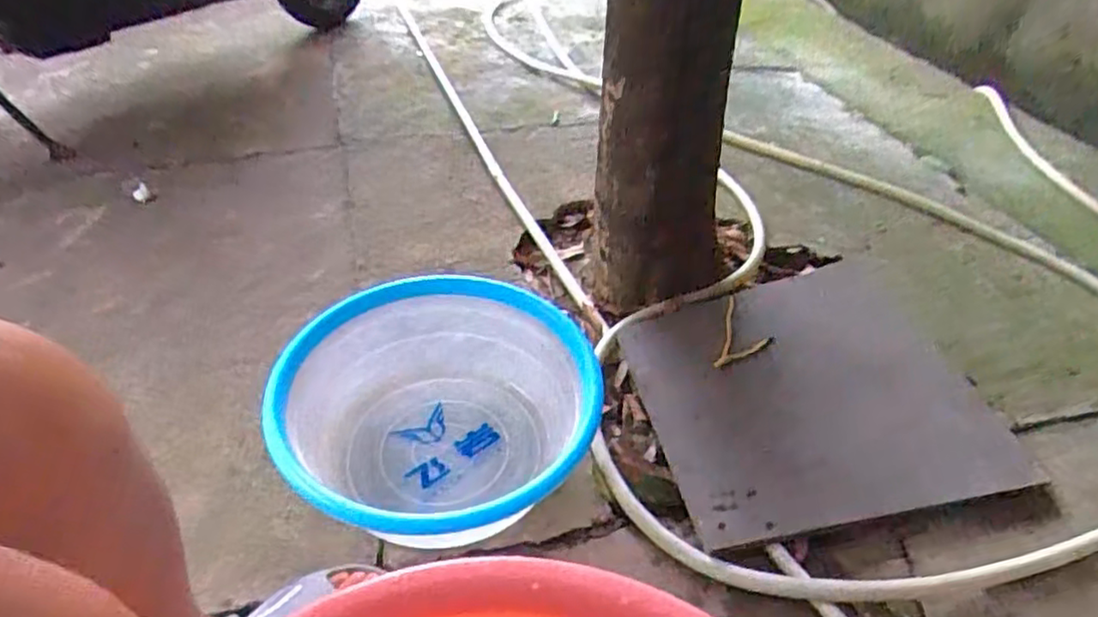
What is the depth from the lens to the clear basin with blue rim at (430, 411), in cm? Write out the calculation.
Edge pixels: (260, 411), (600, 411)
True span parallel to the image plane ≈ 43.1 cm
Span in pixels = 600 - 260 = 340 px
Focal length ≈ 680 px
Depth = focal length · true span / span in pixels = 680 · 43.1 / 340 = 86.2 cm
